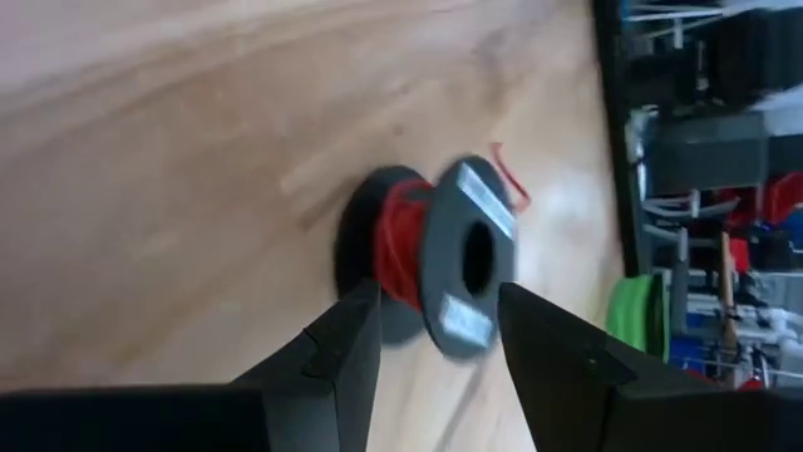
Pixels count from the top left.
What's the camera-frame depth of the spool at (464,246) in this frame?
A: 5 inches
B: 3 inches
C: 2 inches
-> A: 5 inches
